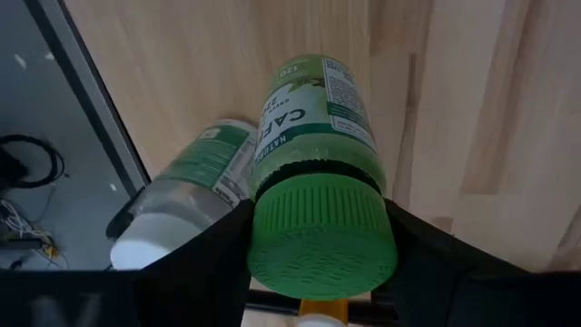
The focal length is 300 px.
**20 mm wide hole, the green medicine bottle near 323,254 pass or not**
Nope.

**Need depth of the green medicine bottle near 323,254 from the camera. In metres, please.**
About 0.081 m.

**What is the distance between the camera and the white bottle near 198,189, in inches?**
About 5.7 in.

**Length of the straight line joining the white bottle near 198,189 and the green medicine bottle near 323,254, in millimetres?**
About 86 mm.

